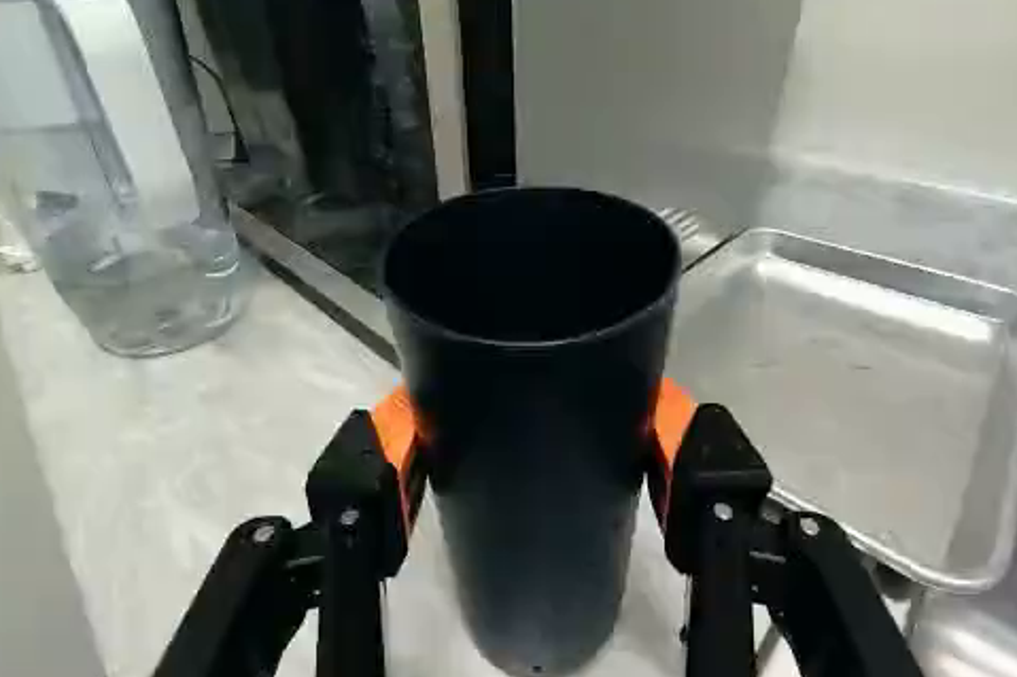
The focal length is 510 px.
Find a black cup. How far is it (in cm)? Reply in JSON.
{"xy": [533, 489], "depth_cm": 12.3}
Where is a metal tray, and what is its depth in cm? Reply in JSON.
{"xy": [852, 380], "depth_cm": 35.8}
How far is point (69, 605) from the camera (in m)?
0.812
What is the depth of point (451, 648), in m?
0.215
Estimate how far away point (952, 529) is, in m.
0.248
